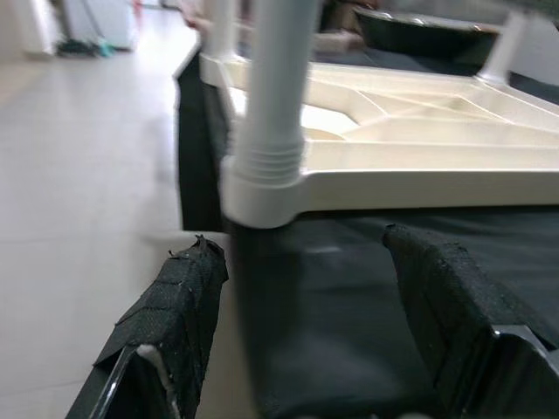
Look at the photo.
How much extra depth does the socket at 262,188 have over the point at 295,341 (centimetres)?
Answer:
Around 4.7 centimeters
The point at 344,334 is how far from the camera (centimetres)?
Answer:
Around 14.6 centimeters
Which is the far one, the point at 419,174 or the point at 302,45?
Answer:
The point at 419,174
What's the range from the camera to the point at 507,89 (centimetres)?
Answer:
Around 51.7 centimeters
